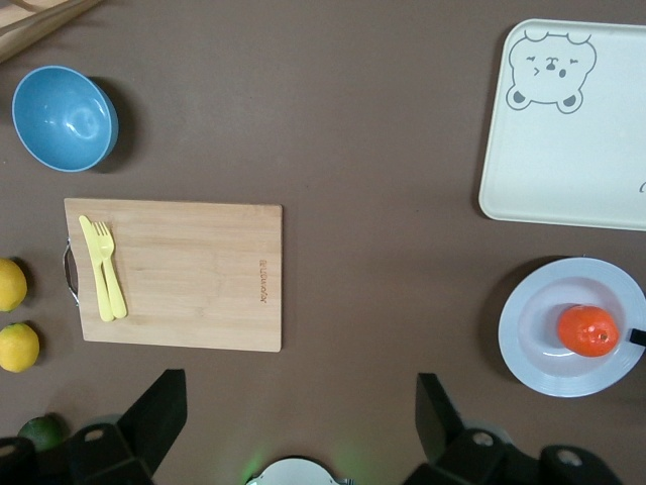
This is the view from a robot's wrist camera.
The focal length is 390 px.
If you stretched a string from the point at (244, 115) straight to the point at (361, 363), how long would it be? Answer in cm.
~42.8 cm

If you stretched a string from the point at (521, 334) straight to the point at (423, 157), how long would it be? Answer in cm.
~31.7 cm

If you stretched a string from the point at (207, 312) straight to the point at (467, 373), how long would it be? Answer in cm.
~43.9 cm

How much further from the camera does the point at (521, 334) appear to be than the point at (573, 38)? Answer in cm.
~9.4 cm

